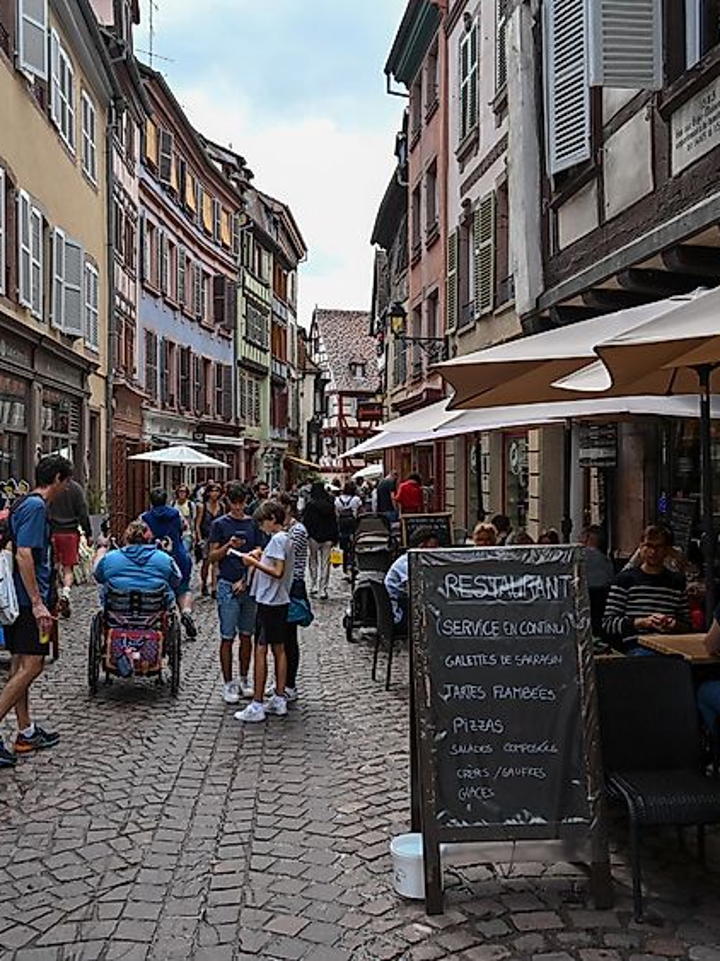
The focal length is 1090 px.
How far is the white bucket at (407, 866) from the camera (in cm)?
454.7
